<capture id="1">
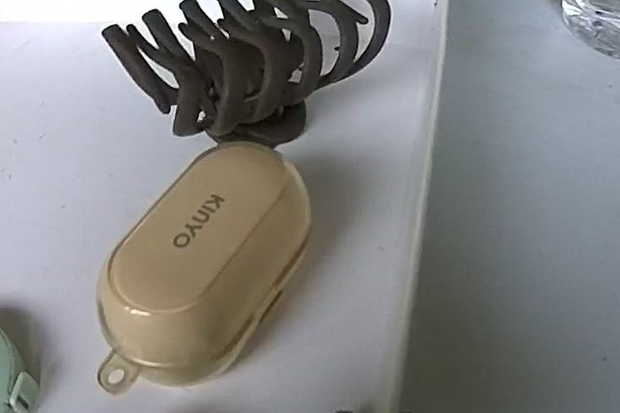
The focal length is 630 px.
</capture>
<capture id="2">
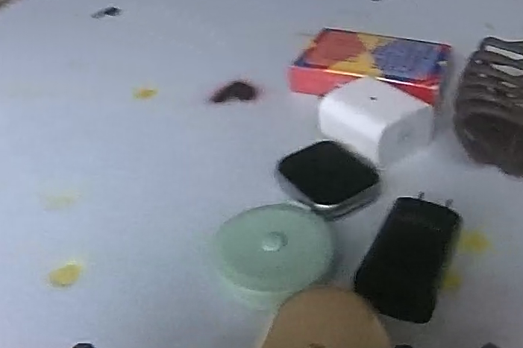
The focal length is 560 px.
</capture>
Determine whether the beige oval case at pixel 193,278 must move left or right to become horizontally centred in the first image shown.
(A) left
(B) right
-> (B)
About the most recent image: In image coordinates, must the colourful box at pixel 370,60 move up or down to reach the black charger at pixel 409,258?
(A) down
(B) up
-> (A)
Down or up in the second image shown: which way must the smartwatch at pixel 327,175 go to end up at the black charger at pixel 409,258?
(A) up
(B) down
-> (B)
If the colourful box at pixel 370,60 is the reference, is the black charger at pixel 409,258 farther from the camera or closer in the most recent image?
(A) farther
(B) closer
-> (B)
